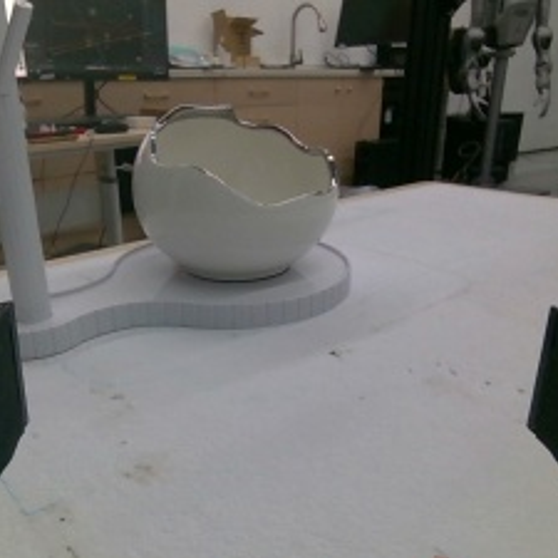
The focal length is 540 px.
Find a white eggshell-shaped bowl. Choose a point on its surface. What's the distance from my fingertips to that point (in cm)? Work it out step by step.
Where the fingertips would meet: pixel (269, 333), depth ≈ 11.4 cm
White eggshell-shaped bowl: pixel (209, 221), depth ≈ 31.2 cm
Forward = object depth − fingertip depth = 31.2 − 11.4 = 19.8 cm
Right of the fingertips ≈ -1.8 cm
Down from the fingertips ≈ -5.1 cm
Distance = √(forward² + right² + down²) = √(19.8² + (-1.8)² + (-5.1)²) = 20.5 cm
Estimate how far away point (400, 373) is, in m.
0.266
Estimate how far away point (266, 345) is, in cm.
29.8
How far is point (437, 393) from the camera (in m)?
0.250
